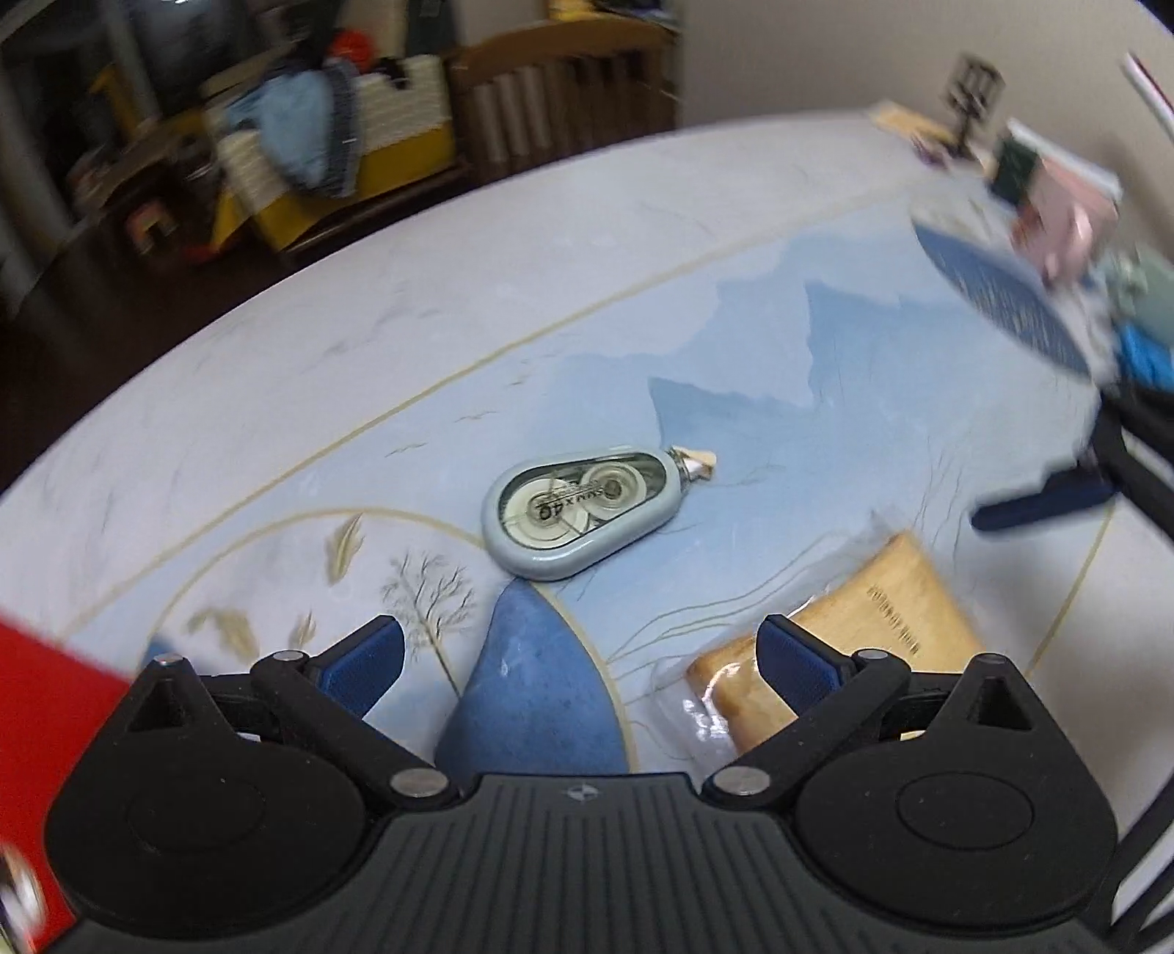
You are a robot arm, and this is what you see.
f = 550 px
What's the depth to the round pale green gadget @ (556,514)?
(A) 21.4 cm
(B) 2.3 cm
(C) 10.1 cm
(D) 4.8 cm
(A)
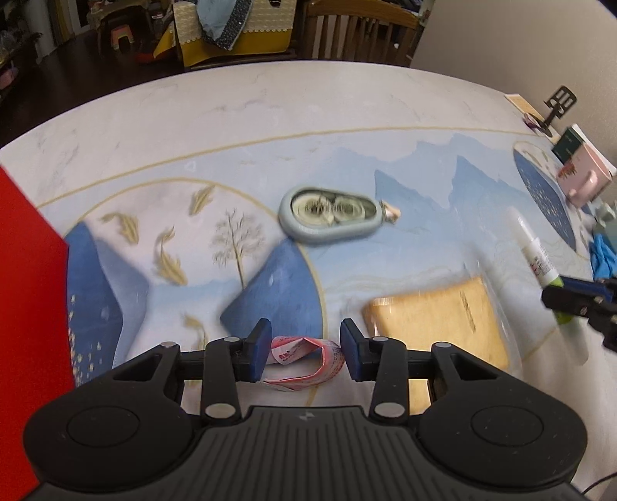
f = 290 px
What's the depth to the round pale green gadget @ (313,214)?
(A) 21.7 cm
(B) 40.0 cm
(A)
